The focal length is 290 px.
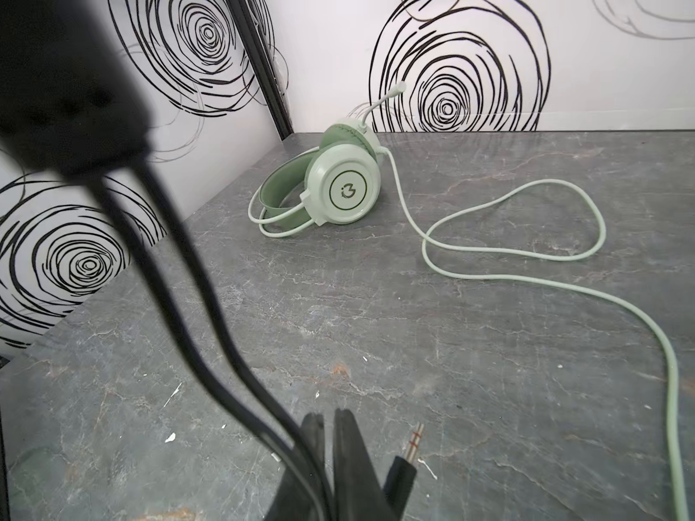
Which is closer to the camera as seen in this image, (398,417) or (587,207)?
(398,417)

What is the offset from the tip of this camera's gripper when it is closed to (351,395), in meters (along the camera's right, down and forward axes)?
(0.010, 0.060, 0.160)

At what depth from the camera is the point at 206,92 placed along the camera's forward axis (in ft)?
2.040

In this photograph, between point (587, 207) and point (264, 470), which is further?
point (587, 207)

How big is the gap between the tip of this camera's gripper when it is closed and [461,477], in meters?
0.160

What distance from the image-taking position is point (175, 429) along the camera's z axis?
0.272 meters

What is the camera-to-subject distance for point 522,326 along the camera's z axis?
10.23 inches

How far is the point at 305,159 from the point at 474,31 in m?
0.318

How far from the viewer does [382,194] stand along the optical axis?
45.0 cm

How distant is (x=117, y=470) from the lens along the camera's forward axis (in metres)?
0.259

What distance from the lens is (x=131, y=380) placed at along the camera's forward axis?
327 mm

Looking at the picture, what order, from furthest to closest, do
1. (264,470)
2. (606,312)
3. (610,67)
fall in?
(610,67) → (606,312) → (264,470)

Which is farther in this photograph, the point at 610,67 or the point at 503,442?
the point at 610,67

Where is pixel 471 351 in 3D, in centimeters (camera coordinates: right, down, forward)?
(10.3, 7.3, 25.6)

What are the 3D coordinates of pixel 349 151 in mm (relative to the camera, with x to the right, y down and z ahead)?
(0, -127, 364)

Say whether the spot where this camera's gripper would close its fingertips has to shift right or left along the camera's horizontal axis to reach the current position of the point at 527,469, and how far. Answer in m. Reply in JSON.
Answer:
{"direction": "right", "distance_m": 0.122}

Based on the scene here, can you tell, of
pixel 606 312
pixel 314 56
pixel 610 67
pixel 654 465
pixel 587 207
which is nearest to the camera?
pixel 654 465

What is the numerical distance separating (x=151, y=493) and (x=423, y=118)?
2.131ft

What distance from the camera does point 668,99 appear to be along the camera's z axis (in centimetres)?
39.3

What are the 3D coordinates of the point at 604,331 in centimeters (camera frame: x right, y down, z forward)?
(19.8, 5.2, 24.2)

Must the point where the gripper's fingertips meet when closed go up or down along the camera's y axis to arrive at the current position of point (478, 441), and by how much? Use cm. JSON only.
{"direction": "down", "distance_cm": 6.9}

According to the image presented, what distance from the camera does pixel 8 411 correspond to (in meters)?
0.342

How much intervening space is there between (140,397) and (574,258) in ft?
1.522

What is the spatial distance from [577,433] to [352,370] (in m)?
0.161

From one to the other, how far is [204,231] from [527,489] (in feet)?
1.764

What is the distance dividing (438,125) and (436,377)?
0.478 metres

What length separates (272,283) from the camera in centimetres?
37.9
